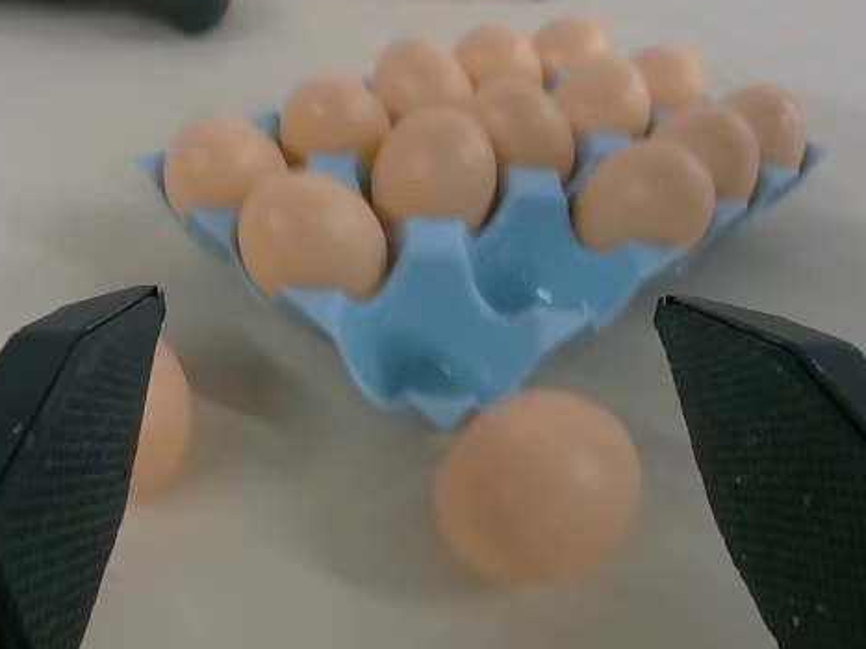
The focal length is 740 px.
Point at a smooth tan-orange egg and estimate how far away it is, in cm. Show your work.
Position in the image: (219, 156)
Opposite edges: (169, 201), (261, 131)
Size in the image = √((261 - 169)² + (201 - 131)²) = 116 px
Real size ≈ 3.7 cm
Distance from the camera = focal length × real size / size in the image = 740 × 3.7 / 116 = 23.6 cm
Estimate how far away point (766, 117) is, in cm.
26.9
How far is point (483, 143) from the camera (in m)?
0.226
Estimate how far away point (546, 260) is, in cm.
23.1
